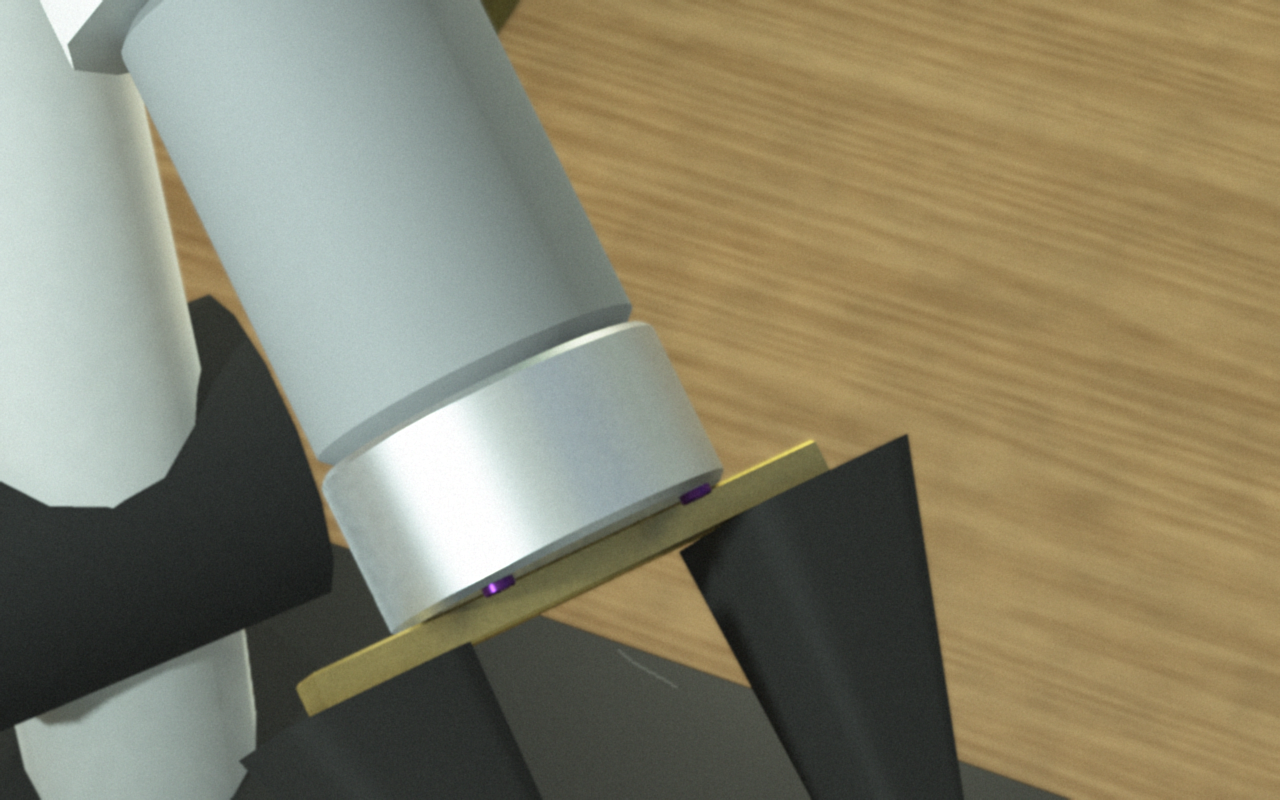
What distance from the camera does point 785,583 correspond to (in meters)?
0.458

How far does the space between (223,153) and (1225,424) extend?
5.683ft

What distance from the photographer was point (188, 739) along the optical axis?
0.857 meters

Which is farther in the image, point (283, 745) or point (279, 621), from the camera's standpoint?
point (279, 621)

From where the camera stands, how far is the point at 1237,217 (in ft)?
7.376

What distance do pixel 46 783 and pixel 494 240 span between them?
0.477 m

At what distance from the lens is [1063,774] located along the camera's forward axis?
192.7cm

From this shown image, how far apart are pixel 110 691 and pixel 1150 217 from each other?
4.996ft

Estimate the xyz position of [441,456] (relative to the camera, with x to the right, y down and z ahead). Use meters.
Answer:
(-0.028, 0.008, 0.438)

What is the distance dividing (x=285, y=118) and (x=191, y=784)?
46.0 cm

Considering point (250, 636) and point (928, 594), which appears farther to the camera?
point (250, 636)

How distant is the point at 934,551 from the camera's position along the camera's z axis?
2.041 m

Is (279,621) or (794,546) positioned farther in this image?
(279,621)

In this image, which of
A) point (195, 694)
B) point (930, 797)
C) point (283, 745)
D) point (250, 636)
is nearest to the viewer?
point (283, 745)

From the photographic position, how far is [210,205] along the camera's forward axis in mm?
456

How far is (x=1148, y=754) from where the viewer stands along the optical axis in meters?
1.938

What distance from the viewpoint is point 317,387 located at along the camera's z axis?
44.9 cm

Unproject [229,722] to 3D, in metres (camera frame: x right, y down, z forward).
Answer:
(-0.115, 0.091, 0.871)

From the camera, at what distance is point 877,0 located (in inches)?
94.32

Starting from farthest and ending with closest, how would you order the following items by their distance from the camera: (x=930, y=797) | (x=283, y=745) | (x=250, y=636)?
1. (x=250, y=636)
2. (x=930, y=797)
3. (x=283, y=745)

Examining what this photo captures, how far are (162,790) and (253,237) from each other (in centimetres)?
44.6

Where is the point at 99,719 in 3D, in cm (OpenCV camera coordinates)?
(-14.6, 8.7, 83.9)

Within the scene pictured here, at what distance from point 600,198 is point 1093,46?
0.412 m
